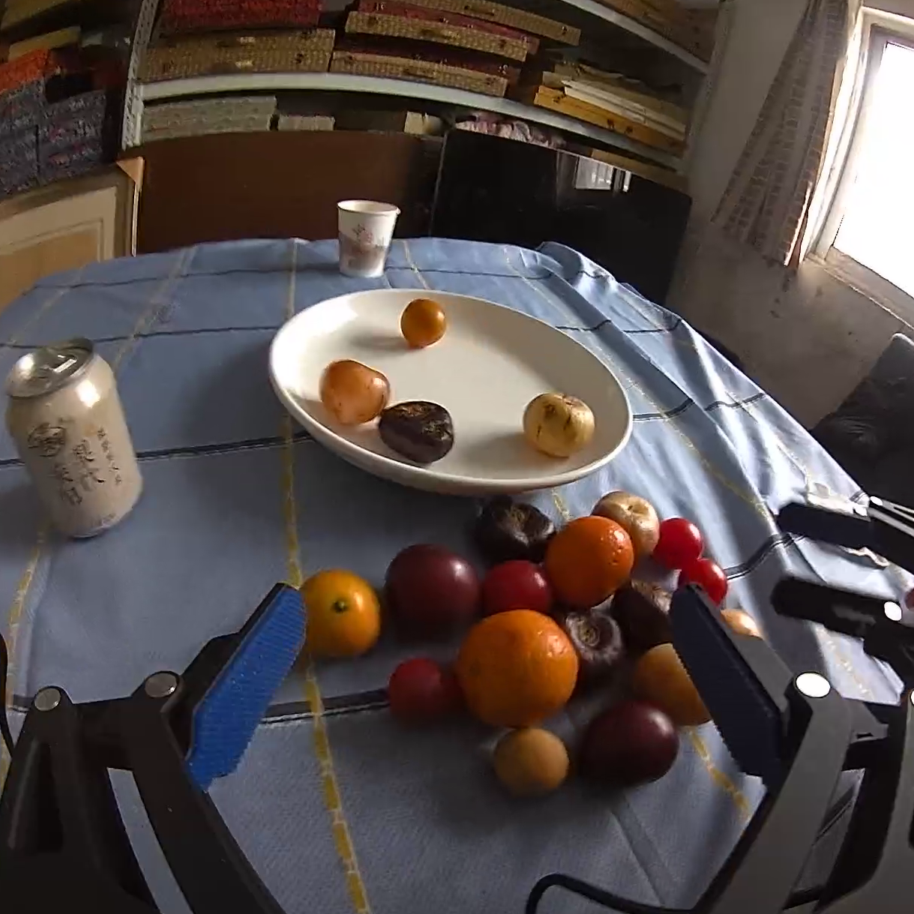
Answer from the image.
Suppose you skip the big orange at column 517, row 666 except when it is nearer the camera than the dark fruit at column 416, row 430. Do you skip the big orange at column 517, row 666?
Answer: No
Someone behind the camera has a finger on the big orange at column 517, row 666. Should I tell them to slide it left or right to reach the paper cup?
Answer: Left
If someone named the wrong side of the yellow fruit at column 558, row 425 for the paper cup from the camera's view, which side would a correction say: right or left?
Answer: Left
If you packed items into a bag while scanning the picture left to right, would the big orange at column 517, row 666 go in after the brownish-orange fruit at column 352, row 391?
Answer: Yes
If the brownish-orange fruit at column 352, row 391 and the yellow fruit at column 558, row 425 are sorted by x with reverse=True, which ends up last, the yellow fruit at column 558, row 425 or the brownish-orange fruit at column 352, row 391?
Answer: The brownish-orange fruit
